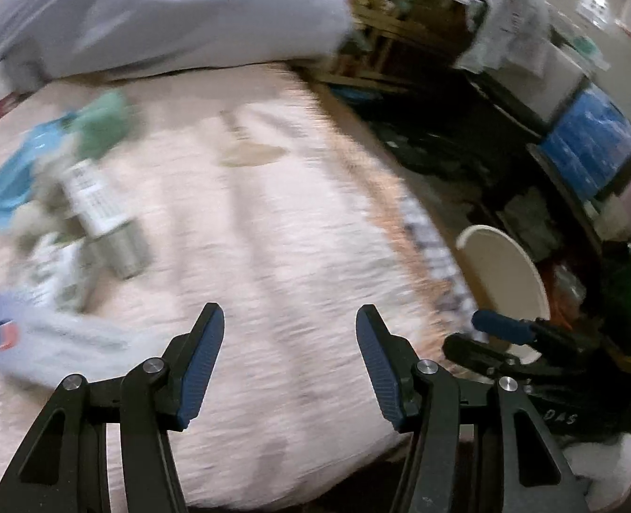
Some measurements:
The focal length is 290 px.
Compute the depth of pixel [396, 283] in camera coordinates. I need it in mm. -> 235 mm.
Pixel [79, 264]: more than 300 mm from the lens or not? Yes or no? -> No.
Along the viewing direction, how far away is pixel [304, 258]? I need it in mm. -> 220 mm.
